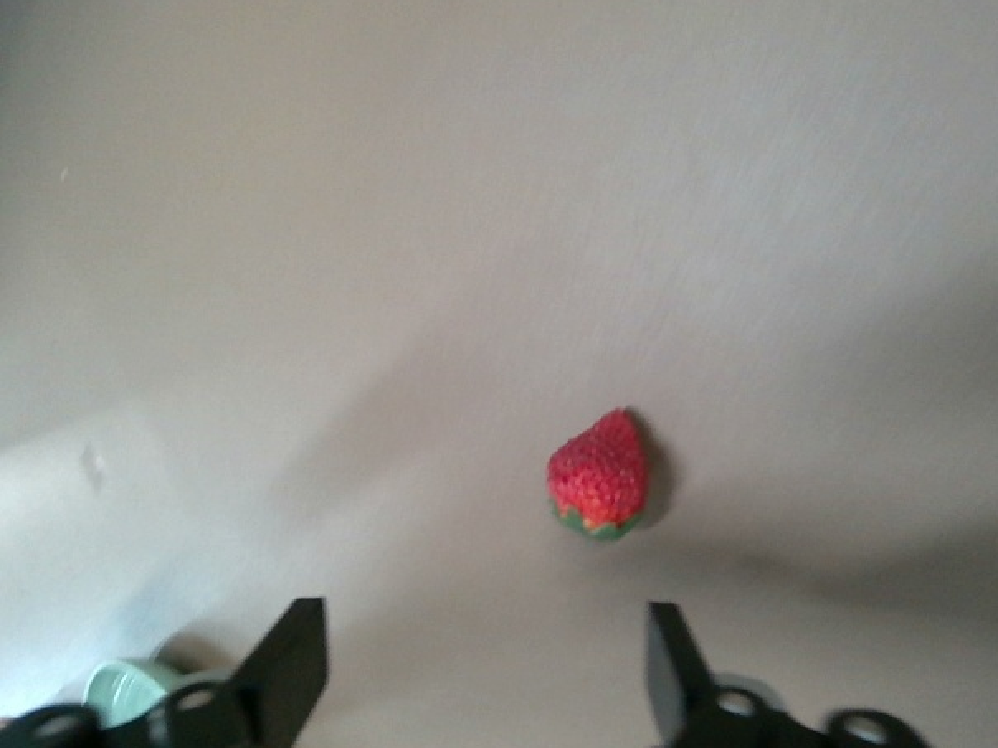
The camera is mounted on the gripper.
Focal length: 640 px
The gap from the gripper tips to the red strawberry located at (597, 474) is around 5.3 cm.
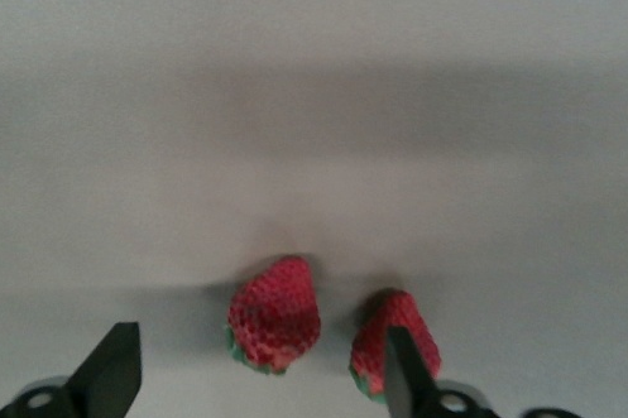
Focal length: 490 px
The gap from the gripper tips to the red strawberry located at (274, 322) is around 0.7 cm.
